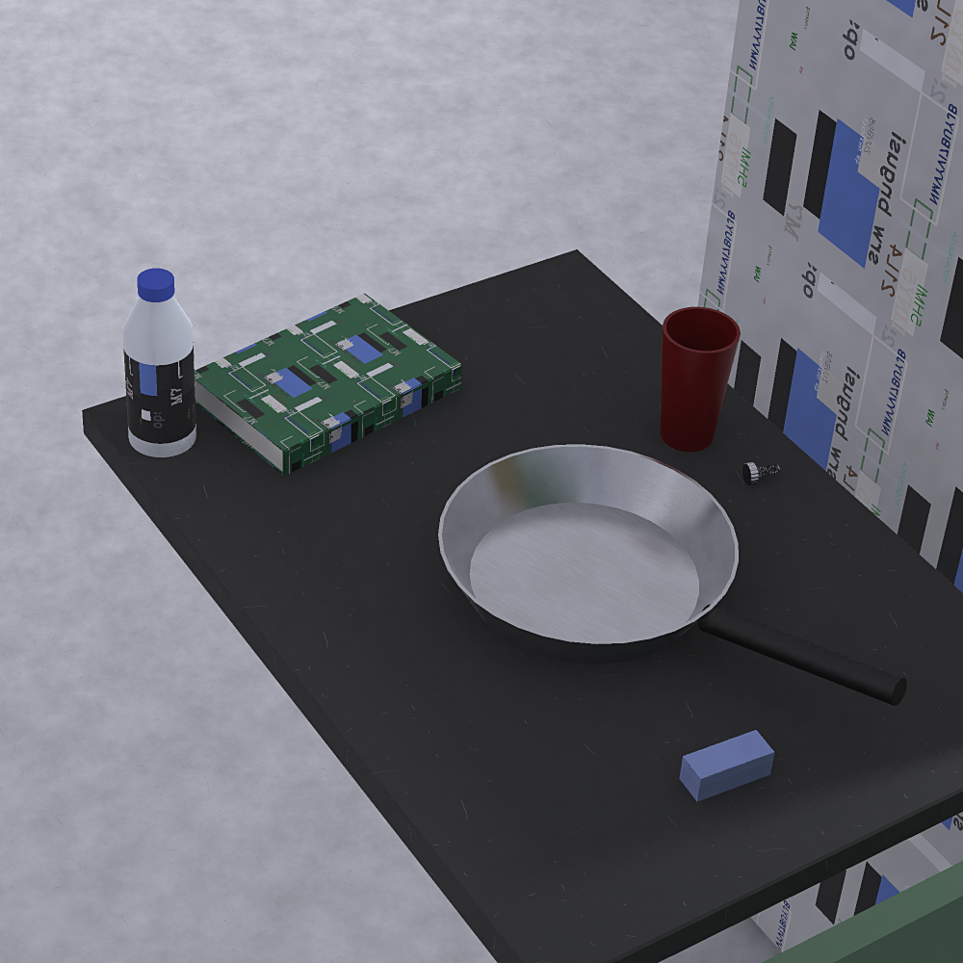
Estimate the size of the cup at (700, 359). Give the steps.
Actual span ≈ 12.5 cm
Opposite edges: (697, 450), (702, 307)
Span in pixels = √((702 − 697)² + (450 − 307)²) = 143 px
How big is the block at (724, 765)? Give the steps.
Actual span ≈ 7.1 cm
Opposite edges: (682, 781), (772, 748)
Span in pixels = √((772 − 682)² + (781 − 748)²) = 96 px
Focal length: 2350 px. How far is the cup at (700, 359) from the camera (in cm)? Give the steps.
Depth = focal length × actual span / span in pixels = 2350 × 12.5 / 143 = 205.4 cm
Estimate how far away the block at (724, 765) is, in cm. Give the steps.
Depth = focal length × actual span / span in pixels = 2350 × 7.1 / 96 = 173.8 cm
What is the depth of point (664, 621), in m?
1.865
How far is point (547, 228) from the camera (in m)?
3.835
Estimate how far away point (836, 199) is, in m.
2.179
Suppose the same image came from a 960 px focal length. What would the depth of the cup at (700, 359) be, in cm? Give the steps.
Depth = focal length × actual span / span in pixels = 960 × 12.5 / 143 = 83.9 cm
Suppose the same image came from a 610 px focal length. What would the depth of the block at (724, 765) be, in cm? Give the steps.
Depth = focal length × actual span / span in pixels = 610 × 7.1 / 96 = 45.1 cm
